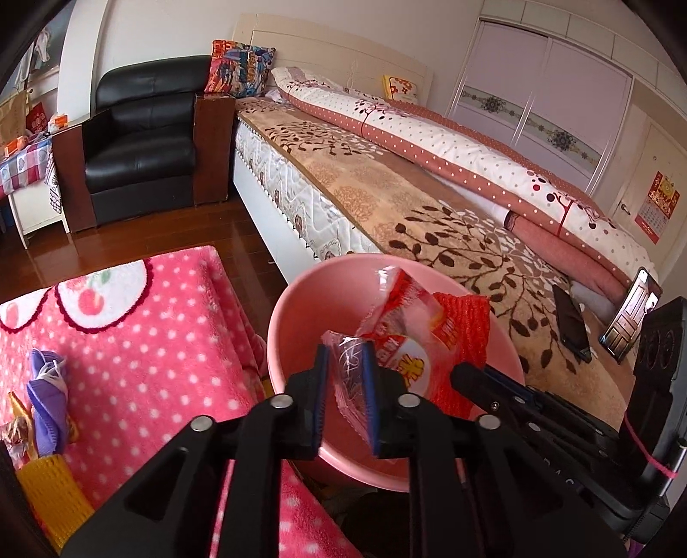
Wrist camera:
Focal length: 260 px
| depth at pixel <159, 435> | 12.1 centimeters |
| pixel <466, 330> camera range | 15.3 centimeters |
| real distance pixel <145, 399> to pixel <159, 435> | 2.9 centimeters |
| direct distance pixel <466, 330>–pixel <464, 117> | 301.2 centimeters |
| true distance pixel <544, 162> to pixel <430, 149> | 210.3 centimeters |
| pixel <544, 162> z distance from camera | 168.6 centimeters |
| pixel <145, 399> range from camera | 13.4 centimeters |
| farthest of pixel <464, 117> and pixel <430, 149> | Pixel <464, 117> |
